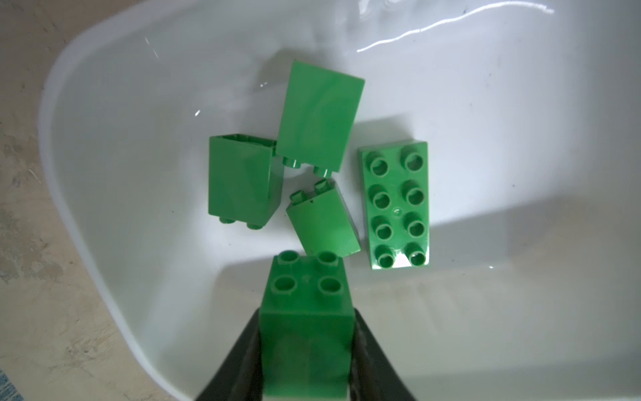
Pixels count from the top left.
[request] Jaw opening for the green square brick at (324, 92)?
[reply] 31 mm.
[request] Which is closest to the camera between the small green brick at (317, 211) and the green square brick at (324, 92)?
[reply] The green square brick.
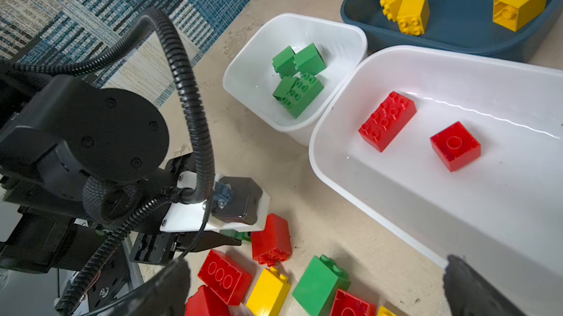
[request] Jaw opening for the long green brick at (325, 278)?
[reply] 34 mm.
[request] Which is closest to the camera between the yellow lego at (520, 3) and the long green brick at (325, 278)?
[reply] The long green brick.
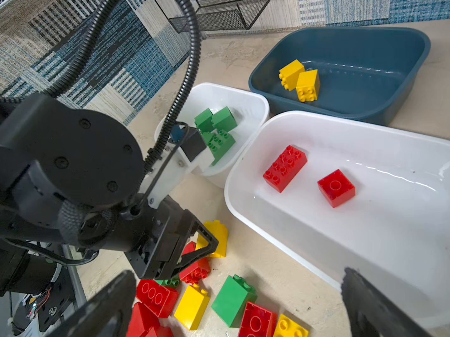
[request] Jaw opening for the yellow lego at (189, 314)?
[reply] 36 mm.
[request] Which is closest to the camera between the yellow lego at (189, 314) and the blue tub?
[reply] The yellow lego.
